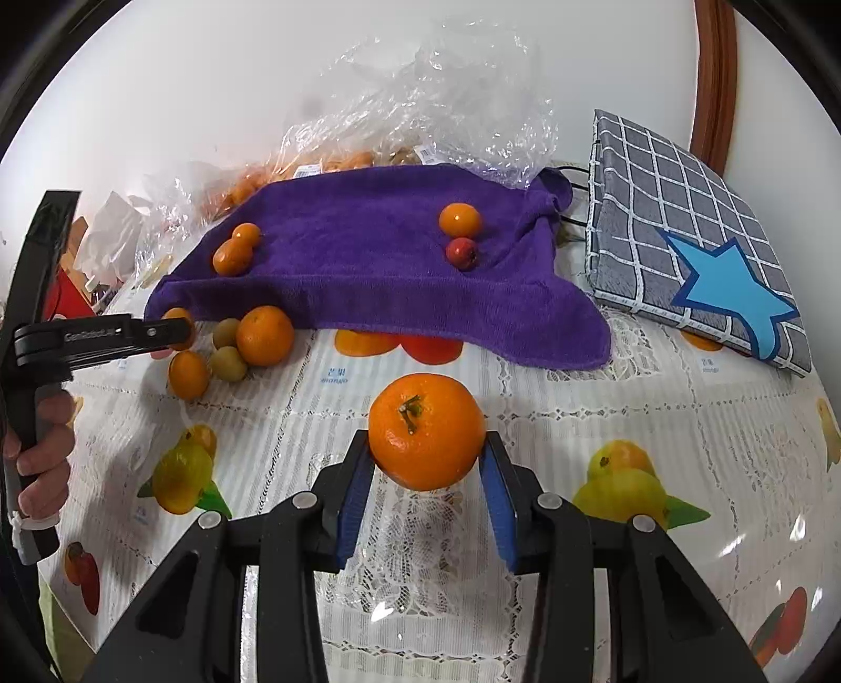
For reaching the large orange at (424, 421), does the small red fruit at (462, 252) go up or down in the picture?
Down
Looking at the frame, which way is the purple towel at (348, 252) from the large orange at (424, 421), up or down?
Up
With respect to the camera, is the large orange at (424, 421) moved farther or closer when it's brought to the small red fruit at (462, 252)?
Farther
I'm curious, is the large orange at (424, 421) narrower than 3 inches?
Yes
